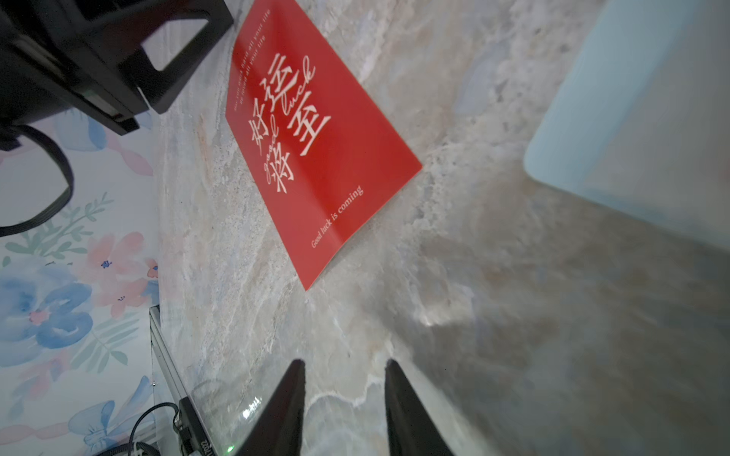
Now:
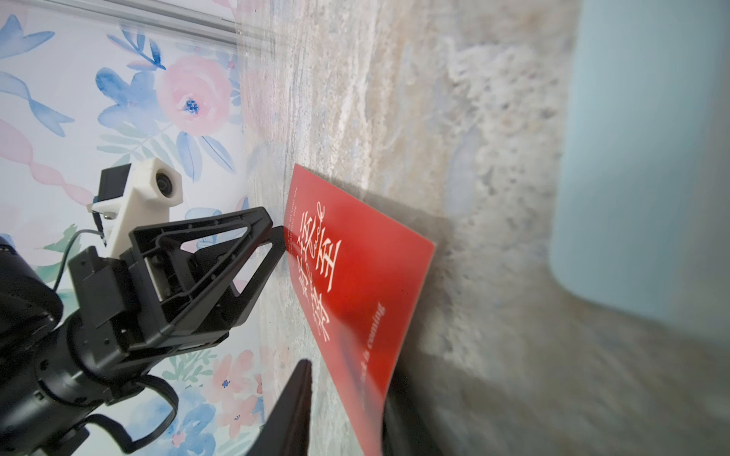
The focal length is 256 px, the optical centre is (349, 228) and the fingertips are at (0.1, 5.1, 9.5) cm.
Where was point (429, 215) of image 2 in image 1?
[435, 109]
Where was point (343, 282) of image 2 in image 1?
[323, 153]
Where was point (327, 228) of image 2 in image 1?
[313, 93]
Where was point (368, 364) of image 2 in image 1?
[333, 223]
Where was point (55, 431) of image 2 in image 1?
out of view
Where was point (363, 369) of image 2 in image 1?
[327, 224]
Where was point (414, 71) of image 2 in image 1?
out of view
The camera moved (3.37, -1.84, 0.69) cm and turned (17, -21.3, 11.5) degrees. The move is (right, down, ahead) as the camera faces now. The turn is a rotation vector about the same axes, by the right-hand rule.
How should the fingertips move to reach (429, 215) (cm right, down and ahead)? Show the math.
Same point in image 1: (435, 109)
Lens distortion: small
Corrected for the turn = (435, 109) rotated by (-17, 21.3, -11.5) degrees = (522, 153)
Parallax in x = 522 - 429 = 93 px
Pixels from centre = 522 - 349 = 173 px
Depth = (focal length * move right - pixels from centre * move ahead) / parallax = (256 * 3.37 - 173 * 0.69) / 93 = (862.72 - 119.37) / 93 = 743.35 / 93 = 8.0 cm
Right of the camera = (x - centre x) * depth / focal length = (429 - 349) * 8.0 / 256 = 2.5 cm
Down from the camera = (y - centre y) * depth / focal length = (215 - 228) * 8.0 / 256 = -0.4 cm
Offset = (right, down, depth) - fingertips = (2.5, -0.4, 8.0) - (0.1, 5.1, 9.5) = (2.4, -5.5, -1.5) cm
Would closing now pinch that exact spot? no
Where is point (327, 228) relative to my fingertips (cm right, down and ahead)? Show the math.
Same point in image 1: (313, 93)
Lens distortion: small
Corrected for the turn = (313, 93) rotated by (-17, 21.3, -11.5) degrees = (392, 179)
Parallax in x = 392 - 327 = 65 px
Pixels from centre = 392 - 349 = 43 px
Depth = (focal length * move right - pixels from centre * move ahead) / parallax = (256 * 3.37 - 43 * 0.69) / 65 = (862.72 - 29.67) / 65 = 833.05 / 65 = 12.8 cm
Right of the camera = (x - centre x) * depth / focal length = (327 - 349) * 12.8 / 256 = -1.1 cm
Down from the camera = (y - centre y) * depth / focal length = (228 - 228) * 12.8 / 256 = 0.0 cm
Offset = (right, down, depth) - fingertips = (-1.1, 0.0, 12.8) - (0.1, 5.1, 9.5) = (-1.2, -5.1, 3.3) cm
Would closing now pinch that exact spot? no
